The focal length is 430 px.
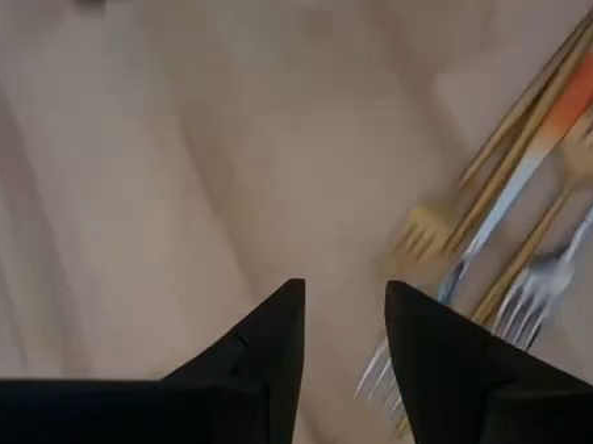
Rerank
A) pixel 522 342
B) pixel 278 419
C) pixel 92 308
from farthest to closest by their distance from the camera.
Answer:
pixel 92 308 > pixel 522 342 > pixel 278 419

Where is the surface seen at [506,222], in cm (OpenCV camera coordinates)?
(10.6, 0.0, 20.9)

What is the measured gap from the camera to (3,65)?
1.009ft

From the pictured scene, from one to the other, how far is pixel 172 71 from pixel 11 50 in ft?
0.43

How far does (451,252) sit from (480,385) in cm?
16.4

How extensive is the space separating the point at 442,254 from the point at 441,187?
0.115 ft

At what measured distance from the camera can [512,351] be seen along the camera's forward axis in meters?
0.07

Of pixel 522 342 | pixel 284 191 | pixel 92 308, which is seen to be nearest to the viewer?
pixel 522 342

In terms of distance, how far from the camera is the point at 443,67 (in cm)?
22.5

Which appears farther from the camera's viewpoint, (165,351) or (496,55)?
(165,351)

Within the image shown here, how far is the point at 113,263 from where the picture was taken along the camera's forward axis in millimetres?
269

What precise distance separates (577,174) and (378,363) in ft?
0.45

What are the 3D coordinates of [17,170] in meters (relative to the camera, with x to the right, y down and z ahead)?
(-0.189, -0.035, 0.296)

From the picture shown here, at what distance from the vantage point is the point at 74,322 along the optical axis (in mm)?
273

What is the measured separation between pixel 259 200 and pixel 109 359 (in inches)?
5.35

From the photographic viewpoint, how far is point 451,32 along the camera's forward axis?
0.739ft

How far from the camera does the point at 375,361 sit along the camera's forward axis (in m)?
0.22

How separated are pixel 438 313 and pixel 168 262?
20.4 cm

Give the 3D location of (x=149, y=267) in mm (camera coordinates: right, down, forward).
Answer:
(-89, 28, 262)

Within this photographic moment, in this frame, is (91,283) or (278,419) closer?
(278,419)

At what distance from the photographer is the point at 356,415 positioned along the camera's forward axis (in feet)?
0.73

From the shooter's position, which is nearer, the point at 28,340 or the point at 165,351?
the point at 165,351

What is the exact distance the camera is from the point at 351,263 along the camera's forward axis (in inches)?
9.03
